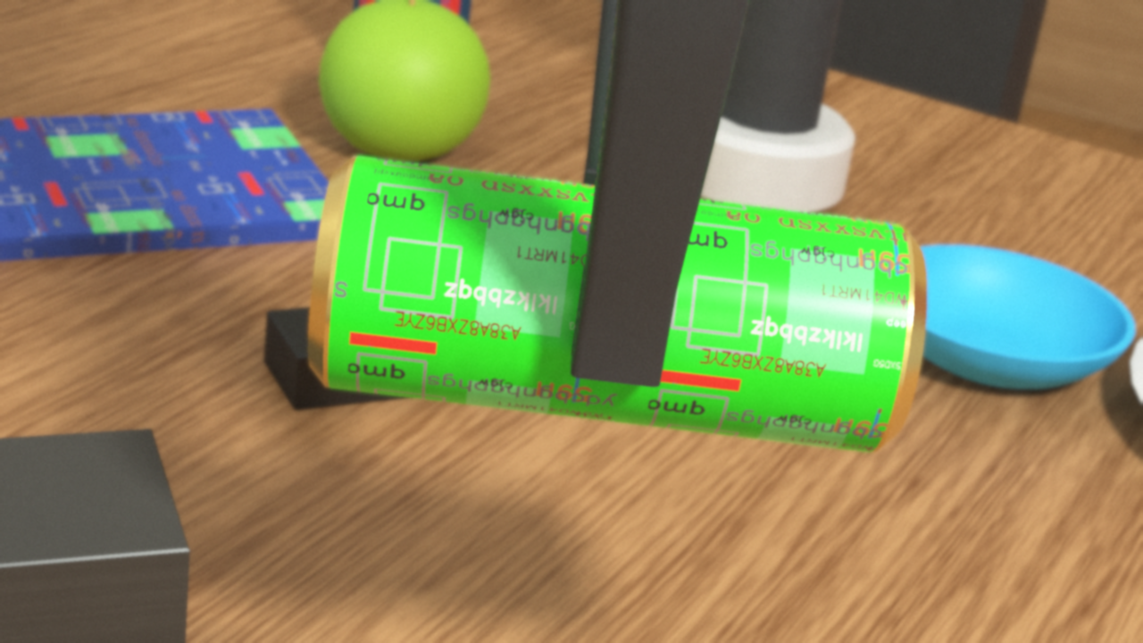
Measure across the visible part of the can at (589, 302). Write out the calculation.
Actual size: about 13.3 cm
Endpoints: (314, 268), (923, 344)
Size in the image = sqrt((923 - 314)^2 + (344 - 268)^2) = 614 px
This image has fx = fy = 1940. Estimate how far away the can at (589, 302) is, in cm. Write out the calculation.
Depth = focal length * actual size / size in the image = 1940 * 13.3 / 614 = 42.0 cm
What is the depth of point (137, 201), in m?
0.791
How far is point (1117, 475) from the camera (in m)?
0.708
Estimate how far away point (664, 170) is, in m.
0.376
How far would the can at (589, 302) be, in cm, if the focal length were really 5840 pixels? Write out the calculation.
Depth = focal length * actual size / size in the image = 5840 * 13.3 / 614 = 126.5 cm
